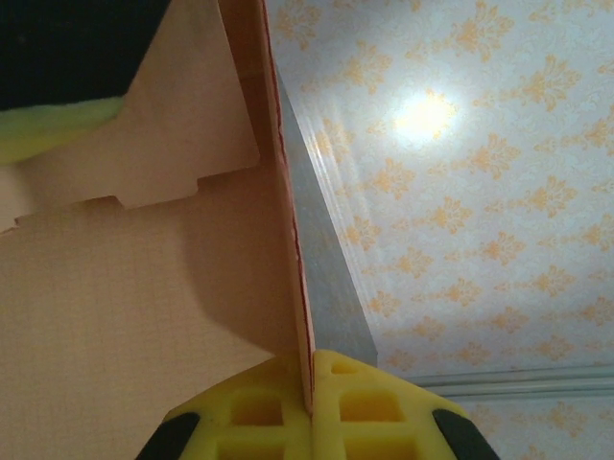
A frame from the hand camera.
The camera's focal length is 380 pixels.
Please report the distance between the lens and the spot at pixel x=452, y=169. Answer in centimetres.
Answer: 47.2
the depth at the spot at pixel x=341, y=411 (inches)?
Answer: 2.8
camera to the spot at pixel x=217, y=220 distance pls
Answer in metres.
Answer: 0.116
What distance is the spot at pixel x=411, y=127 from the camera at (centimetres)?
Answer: 45.2
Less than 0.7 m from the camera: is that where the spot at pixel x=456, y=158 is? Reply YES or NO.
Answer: YES
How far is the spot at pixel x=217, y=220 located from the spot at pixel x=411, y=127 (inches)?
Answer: 15.2
